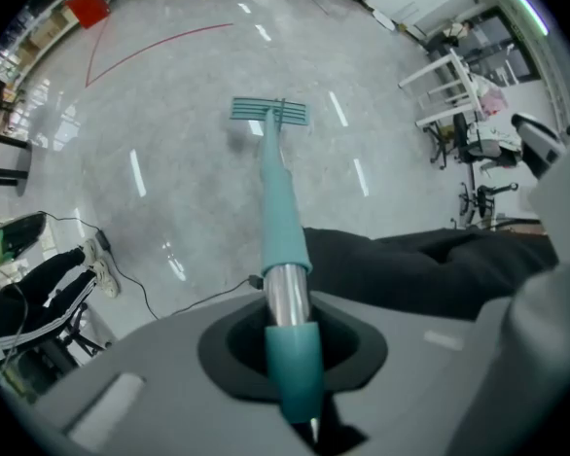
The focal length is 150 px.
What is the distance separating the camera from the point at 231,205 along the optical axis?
66.2 cm

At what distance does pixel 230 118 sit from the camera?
494mm

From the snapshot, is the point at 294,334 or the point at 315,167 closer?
the point at 294,334

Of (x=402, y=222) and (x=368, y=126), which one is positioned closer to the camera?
(x=368, y=126)

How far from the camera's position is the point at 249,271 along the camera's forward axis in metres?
0.733

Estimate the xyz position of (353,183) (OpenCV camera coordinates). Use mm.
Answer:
(439, -284, 860)

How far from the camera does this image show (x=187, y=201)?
0.596 meters

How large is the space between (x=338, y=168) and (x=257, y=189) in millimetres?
507

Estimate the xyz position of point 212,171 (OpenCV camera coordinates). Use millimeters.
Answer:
(-339, -264, 614)

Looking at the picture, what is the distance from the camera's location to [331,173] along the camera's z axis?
2.630 feet

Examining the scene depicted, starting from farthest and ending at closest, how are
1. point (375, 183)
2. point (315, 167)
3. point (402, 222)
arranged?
point (402, 222), point (375, 183), point (315, 167)

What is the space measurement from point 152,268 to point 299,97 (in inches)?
48.73

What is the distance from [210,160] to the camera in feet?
1.978

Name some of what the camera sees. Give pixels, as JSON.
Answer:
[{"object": "flat mop", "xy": [281, 202]}]

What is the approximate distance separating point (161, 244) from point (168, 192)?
0.255 m

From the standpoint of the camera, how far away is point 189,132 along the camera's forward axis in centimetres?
54.5

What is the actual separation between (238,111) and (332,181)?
0.605 meters

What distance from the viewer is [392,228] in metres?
1.037
